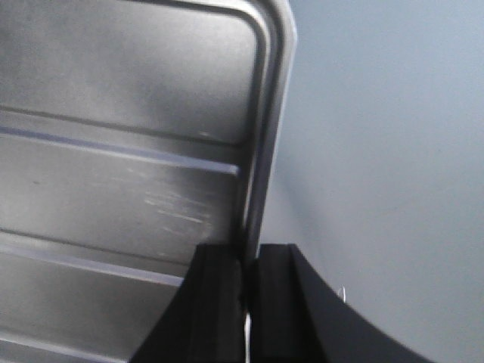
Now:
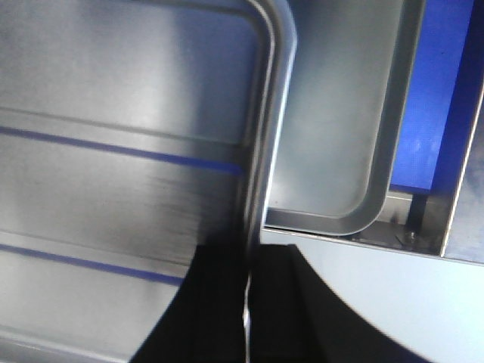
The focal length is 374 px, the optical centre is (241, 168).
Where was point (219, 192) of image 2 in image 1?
[220, 194]
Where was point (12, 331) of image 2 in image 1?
[12, 331]
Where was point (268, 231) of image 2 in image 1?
[269, 230]
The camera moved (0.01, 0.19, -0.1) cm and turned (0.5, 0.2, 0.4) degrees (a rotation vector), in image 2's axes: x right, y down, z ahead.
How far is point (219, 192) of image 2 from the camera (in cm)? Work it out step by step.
Match in image 1: (220, 194)
Lens distortion: small
With the camera's turn undone = (220, 194) rotated by (-0.5, -0.2, -0.4) degrees = (219, 197)
Shift in y = 197 - 192 = 5 px, too small to triangulate
Depth ~ 12.0 cm
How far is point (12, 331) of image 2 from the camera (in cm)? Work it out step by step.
Match in image 1: (12, 331)
Lens distortion: small
With the camera's turn undone = (12, 331) rotated by (-0.5, -0.2, -0.4) degrees = (10, 337)
Shift in y = 337 - 331 = 6 px, too small to triangulate
Depth ~ 15.2 cm
